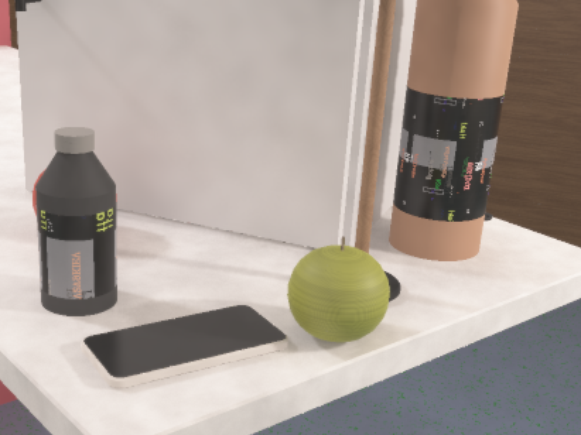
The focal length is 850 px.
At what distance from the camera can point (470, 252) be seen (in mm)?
824

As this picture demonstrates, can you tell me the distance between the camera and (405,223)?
821 millimetres

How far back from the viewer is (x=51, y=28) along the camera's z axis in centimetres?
85.2

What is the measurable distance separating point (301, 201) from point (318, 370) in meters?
0.24

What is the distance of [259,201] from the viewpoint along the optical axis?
32.50 inches

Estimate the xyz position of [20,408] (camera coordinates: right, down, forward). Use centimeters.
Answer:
(-67.6, 48.0, 208.2)

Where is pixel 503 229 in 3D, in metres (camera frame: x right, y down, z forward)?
(0.223, 0.013, 0.911)

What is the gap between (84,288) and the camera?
0.65m

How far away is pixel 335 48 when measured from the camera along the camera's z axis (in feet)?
2.48

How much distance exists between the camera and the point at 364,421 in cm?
214.8

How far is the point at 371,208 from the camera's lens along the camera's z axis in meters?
0.71

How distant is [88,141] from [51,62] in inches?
10.67

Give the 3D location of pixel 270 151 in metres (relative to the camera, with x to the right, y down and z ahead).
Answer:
(-0.019, -0.062, 0.806)

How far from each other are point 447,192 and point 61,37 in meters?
0.41

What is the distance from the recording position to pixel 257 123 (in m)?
0.80

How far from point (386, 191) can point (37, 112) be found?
1.250 ft
